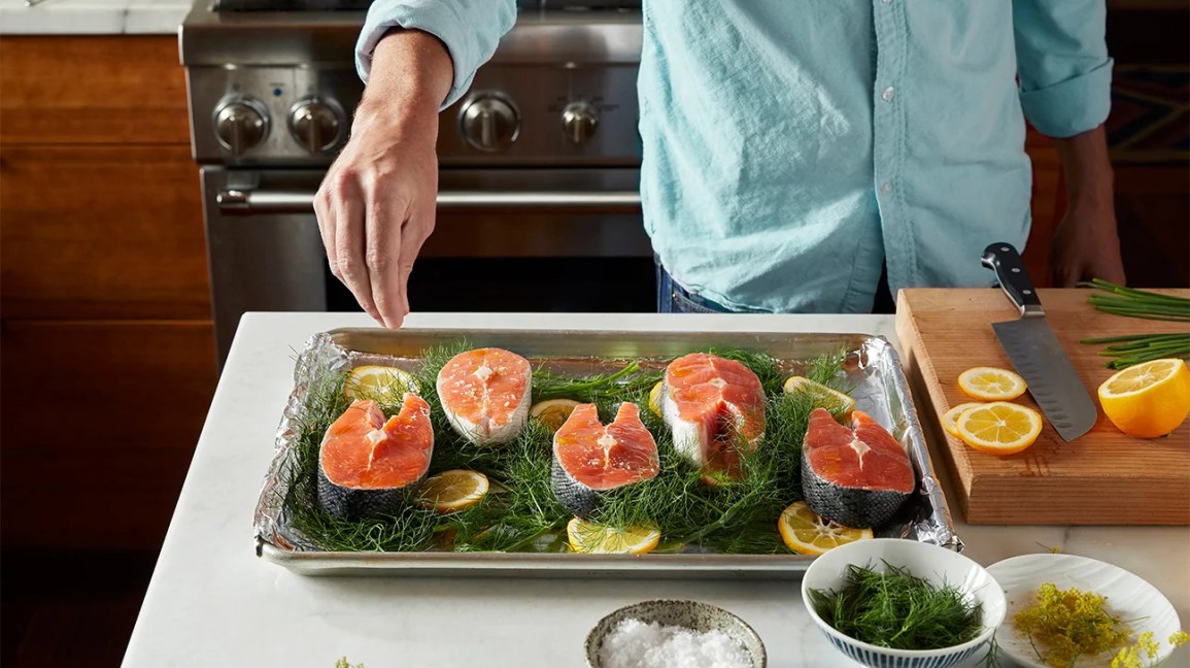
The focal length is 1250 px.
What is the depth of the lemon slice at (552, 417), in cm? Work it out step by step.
Endpoints: (576, 401), (550, 432)
Real size: about 3.9 cm
Size in the image = sqrt((576 - 550)^2 + (432 - 401)^2) = 40 px
Distance from the camera = focal length * real size / size in the image = 1250 * 3.9 / 40 = 121.9 cm
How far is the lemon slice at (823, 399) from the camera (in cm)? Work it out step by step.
Endpoints: (787, 378), (851, 412)
Real size: about 6.9 cm
Size in the image = sqrt((851 - 787)^2 + (412 - 378)^2) = 72 px
Distance from the camera = focal length * real size / size in the image = 1250 * 6.9 / 72 = 119.8 cm
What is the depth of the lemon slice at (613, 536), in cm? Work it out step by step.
Endpoints: (566, 533), (658, 543)
Real size: about 7.4 cm
Size in the image = sqrt((658 - 566)^2 + (543 - 533)^2) = 93 px
Distance from the camera = focal length * real size / size in the image = 1250 * 7.4 / 93 = 99.5 cm
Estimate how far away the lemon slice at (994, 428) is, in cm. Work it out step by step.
Endpoints: (956, 428), (1043, 428)
Real size: about 7.6 cm
Size in the image = 1043 - 956 = 87 px
Distance from the camera = focal length * real size / size in the image = 1250 * 7.6 / 87 = 109.2 cm
